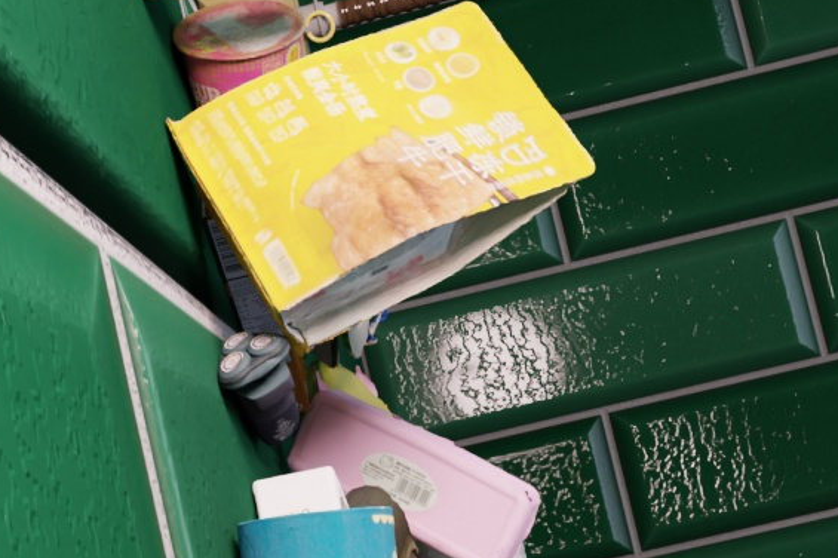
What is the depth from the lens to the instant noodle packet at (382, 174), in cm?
85.9
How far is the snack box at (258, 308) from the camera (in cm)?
101.2
